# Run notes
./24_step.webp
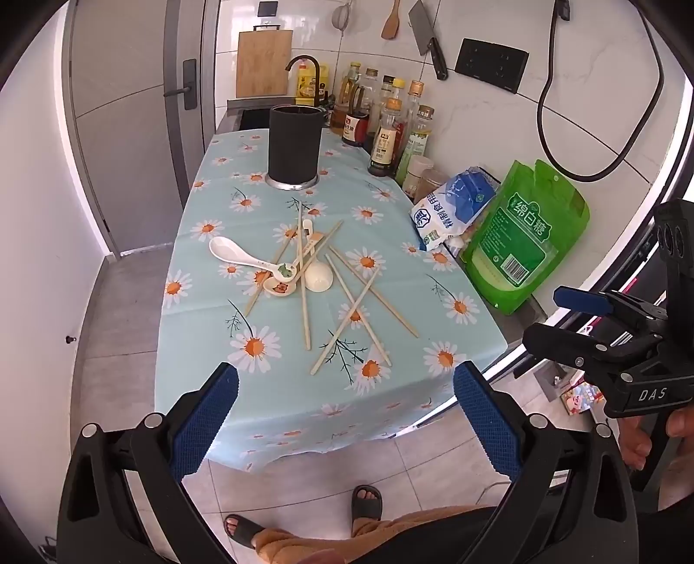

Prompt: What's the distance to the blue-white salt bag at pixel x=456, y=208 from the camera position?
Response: Around 433 millimetres

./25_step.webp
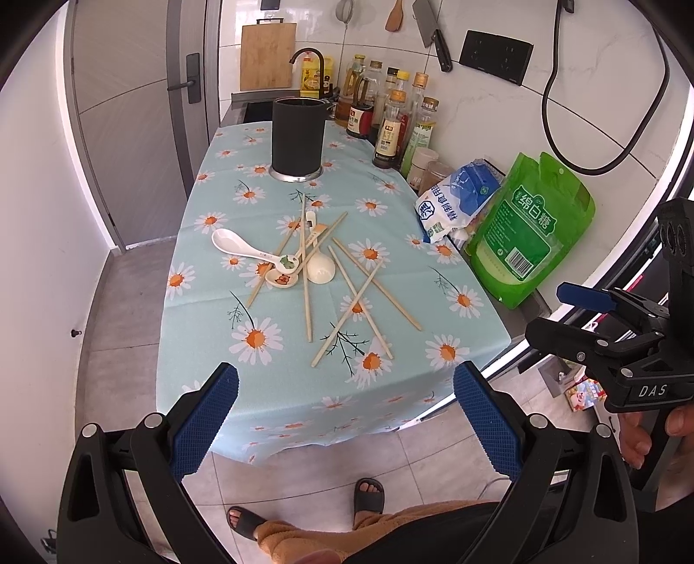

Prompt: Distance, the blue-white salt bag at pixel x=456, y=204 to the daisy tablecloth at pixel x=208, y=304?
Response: Around 423 millimetres

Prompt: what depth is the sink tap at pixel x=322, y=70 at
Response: Around 885 millimetres

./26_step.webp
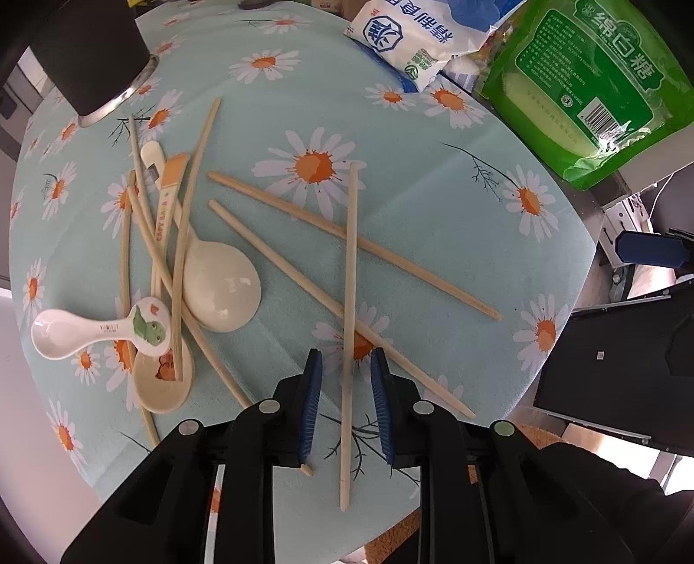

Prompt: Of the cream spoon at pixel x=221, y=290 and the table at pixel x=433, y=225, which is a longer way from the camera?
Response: The table

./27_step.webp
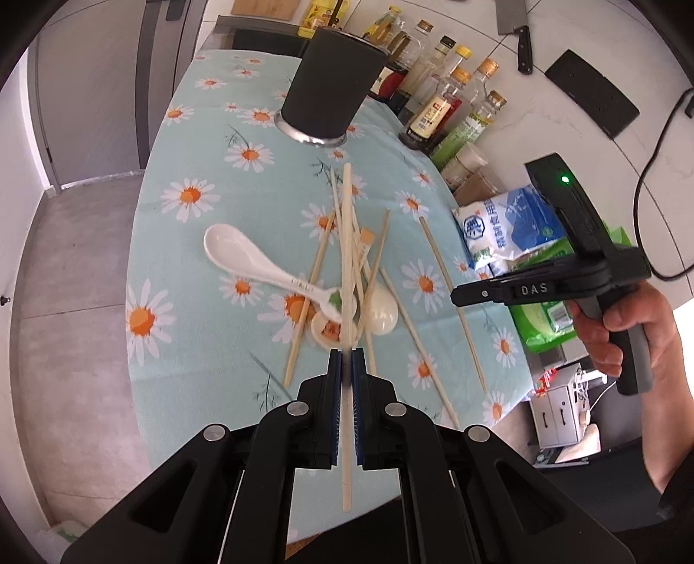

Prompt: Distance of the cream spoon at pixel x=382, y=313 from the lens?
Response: Around 245 millimetres

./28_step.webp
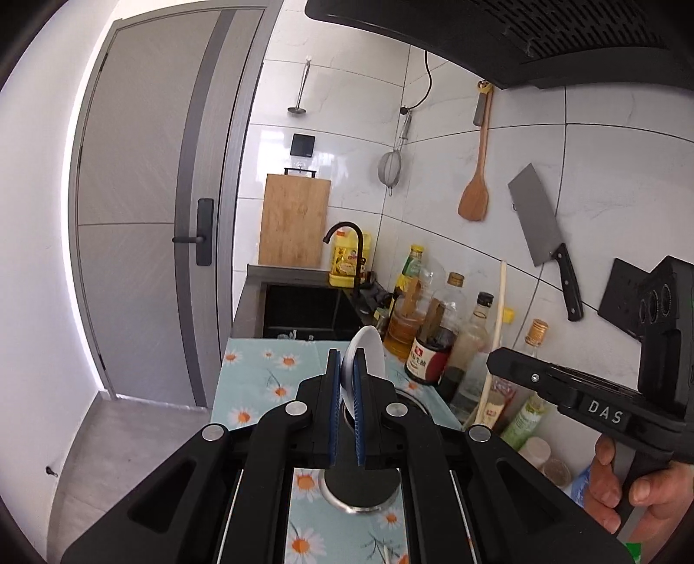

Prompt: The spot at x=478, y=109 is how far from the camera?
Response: Around 473 millimetres

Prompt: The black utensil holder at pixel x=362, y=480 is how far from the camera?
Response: Around 255 millimetres

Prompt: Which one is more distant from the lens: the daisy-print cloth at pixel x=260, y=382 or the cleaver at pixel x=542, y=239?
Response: The daisy-print cloth

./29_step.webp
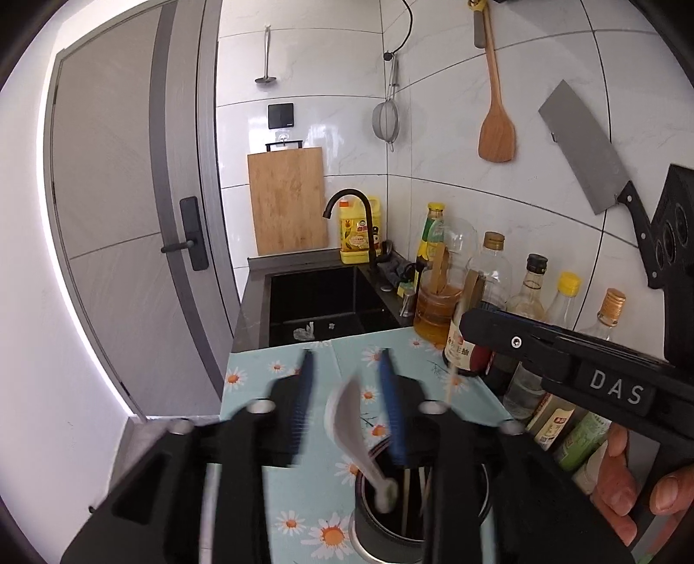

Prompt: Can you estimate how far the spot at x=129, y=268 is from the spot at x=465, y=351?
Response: Around 1193 millimetres

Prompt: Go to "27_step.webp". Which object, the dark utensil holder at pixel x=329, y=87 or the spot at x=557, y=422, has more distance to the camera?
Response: The spot at x=557, y=422

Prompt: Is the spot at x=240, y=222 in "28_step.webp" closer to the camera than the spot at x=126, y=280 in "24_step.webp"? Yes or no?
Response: Yes

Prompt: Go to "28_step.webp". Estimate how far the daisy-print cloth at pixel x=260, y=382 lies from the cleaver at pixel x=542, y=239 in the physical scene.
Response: Around 596 millimetres

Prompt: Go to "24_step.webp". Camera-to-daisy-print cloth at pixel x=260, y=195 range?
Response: Around 489 millimetres

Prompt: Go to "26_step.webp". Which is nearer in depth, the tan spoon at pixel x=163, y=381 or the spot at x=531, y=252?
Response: The tan spoon at pixel x=163, y=381

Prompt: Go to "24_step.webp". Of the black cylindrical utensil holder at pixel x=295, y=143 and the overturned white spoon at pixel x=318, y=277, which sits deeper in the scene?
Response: The black cylindrical utensil holder

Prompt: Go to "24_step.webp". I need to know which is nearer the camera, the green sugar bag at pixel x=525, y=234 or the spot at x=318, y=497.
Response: The green sugar bag at pixel x=525, y=234

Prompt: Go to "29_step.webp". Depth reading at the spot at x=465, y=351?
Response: Around 431 millimetres

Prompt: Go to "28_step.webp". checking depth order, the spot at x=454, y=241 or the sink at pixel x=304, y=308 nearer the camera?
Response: The spot at x=454, y=241

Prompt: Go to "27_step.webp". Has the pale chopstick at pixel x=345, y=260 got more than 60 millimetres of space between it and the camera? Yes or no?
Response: Yes

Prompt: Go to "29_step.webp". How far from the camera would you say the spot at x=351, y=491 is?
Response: Around 273 millimetres

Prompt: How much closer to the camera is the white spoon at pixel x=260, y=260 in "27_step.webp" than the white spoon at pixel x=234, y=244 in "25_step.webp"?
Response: 148 millimetres

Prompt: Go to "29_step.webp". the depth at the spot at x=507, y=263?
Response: Around 381 millimetres

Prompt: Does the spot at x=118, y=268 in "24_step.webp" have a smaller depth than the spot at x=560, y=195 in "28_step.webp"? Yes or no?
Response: No

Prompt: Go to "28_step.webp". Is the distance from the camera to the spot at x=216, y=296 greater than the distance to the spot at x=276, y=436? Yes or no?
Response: Yes

